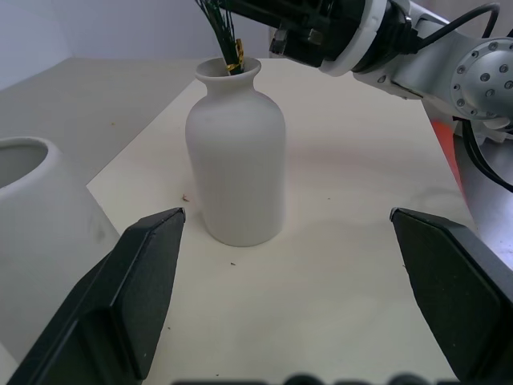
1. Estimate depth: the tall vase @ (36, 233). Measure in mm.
approx. 125 mm
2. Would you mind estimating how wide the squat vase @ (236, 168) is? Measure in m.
approx. 0.073 m
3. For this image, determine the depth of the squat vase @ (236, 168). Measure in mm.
approx. 224 mm
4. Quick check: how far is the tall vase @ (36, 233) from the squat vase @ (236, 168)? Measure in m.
approx. 0.128 m
